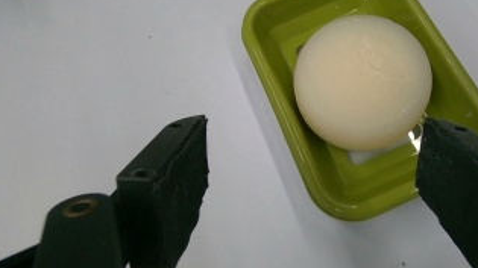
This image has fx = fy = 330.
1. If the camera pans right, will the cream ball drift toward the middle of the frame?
Yes.
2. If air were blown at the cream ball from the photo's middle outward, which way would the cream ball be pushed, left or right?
Right.
